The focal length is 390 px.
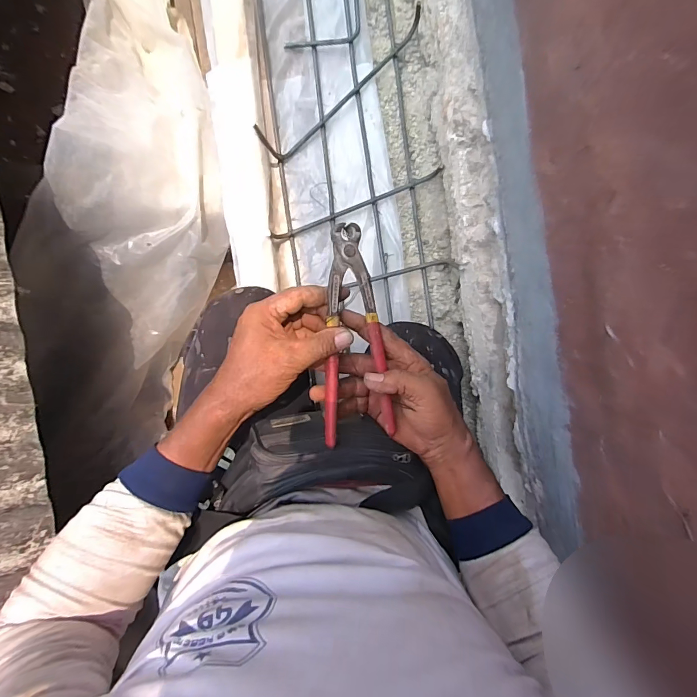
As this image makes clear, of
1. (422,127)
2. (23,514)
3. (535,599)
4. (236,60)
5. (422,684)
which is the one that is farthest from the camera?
(422,127)

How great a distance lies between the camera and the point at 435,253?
2.499 feet

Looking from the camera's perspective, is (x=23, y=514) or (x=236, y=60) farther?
(x=236, y=60)

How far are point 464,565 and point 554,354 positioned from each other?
252mm

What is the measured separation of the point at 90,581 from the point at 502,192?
60.8cm

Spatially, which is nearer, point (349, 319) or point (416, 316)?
point (349, 319)

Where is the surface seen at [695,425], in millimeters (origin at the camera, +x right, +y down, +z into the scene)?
(235, 52, 260)

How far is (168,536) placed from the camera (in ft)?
1.167

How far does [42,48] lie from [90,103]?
1.961ft

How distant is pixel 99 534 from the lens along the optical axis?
0.326 m

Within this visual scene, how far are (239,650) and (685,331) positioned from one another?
346mm

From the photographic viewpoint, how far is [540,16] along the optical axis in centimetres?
37.4

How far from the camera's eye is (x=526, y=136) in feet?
1.432

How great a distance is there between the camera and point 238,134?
669 millimetres

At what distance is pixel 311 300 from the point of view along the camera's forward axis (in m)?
0.383

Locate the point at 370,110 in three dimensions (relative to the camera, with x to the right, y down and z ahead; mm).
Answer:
(43, -467, 763)

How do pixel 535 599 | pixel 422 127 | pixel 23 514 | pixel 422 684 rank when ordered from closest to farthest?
pixel 422 684, pixel 535 599, pixel 23 514, pixel 422 127

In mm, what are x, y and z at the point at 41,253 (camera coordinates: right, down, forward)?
(-512, -158, 650)

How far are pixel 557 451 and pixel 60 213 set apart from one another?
2.573ft

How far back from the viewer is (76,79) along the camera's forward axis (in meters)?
0.686

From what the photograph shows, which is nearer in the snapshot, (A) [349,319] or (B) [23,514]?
(A) [349,319]

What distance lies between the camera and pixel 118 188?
631mm

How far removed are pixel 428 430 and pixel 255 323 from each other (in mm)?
200
